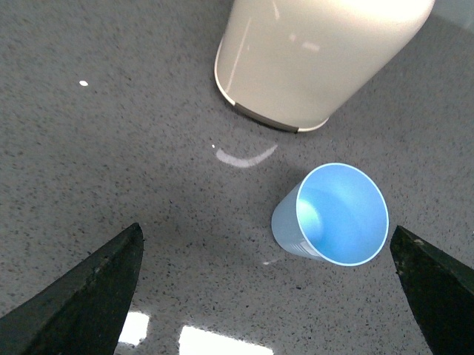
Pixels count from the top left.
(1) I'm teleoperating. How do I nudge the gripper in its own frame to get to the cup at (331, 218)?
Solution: Right: 8.2 cm, down: 10.3 cm, forward: 15.0 cm
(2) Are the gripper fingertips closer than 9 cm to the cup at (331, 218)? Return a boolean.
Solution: False
